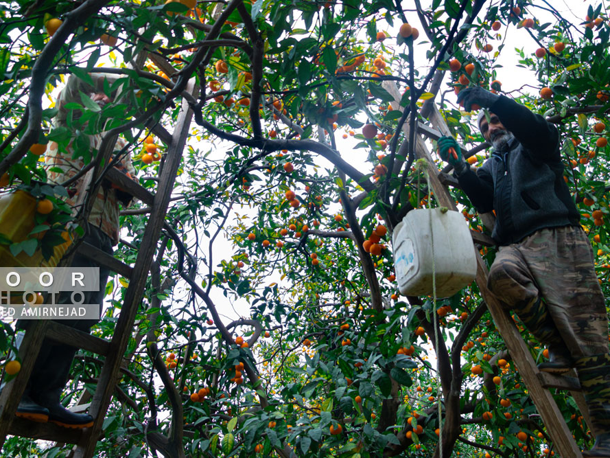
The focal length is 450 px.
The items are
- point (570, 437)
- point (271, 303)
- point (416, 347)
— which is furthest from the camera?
point (271, 303)

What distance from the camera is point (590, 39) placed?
2.10 meters

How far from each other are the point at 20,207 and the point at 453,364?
2045mm

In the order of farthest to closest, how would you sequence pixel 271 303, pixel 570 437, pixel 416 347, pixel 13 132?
1. pixel 271 303
2. pixel 416 347
3. pixel 570 437
4. pixel 13 132

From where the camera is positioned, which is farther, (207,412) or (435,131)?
(207,412)

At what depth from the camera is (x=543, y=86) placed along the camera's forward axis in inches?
100

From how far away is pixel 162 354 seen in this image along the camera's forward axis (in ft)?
11.9

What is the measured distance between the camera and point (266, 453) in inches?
83.5

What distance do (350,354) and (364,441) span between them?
443 mm

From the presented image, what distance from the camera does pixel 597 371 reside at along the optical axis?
168cm

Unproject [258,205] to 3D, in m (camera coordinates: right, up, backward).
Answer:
(-0.43, 0.22, -4.15)

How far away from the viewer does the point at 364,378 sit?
211 cm

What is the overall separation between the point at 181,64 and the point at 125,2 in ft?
4.05

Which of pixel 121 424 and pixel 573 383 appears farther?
pixel 121 424

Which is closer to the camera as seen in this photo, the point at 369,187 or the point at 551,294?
the point at 551,294

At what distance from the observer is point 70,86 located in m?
1.77

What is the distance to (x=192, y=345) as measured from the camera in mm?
3232

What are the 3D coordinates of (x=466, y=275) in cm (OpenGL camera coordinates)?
(52, -15, -146)

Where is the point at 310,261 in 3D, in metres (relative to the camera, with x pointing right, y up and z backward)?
(0.05, -0.28, -3.88)

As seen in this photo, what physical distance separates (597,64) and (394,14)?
85 cm

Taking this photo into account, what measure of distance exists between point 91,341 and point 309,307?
2547 mm

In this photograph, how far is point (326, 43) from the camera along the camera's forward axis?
59.7 inches

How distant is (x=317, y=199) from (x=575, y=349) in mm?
2281
